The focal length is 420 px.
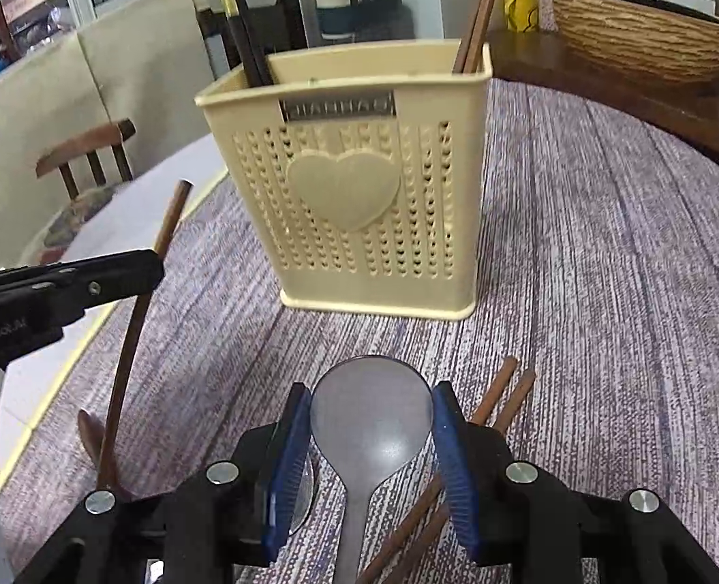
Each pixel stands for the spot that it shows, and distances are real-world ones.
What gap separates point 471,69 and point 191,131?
39.46 inches

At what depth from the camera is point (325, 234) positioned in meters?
0.24

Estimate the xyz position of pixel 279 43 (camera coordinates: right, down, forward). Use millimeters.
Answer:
(-171, -518, 754)

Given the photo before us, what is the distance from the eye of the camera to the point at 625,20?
0.45 metres

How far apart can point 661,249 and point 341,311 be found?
0.26 m

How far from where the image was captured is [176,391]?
0.831ft

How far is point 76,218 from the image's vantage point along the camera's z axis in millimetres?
695

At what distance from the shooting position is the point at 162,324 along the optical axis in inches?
11.76

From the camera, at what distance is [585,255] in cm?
28.0

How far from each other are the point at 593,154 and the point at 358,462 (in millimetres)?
410

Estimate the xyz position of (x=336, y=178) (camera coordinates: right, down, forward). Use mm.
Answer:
(-12, -55, 200)

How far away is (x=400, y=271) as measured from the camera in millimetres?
245

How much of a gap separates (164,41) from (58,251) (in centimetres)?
58.0

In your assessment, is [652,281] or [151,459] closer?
[151,459]

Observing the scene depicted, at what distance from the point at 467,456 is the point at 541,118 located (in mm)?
479

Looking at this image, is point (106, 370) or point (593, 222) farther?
point (593, 222)

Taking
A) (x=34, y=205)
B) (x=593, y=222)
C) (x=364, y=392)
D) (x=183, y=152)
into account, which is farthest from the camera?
(x=34, y=205)

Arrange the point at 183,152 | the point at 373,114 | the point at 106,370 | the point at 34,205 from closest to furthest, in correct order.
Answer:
the point at 373,114, the point at 106,370, the point at 183,152, the point at 34,205

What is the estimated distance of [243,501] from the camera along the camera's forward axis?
0.07 meters

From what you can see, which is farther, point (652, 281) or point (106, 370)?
point (106, 370)

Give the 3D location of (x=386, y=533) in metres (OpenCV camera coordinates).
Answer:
(0.012, 0.115, 0.177)

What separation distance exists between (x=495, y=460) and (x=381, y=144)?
0.474ft

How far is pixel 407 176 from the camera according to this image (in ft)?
0.63
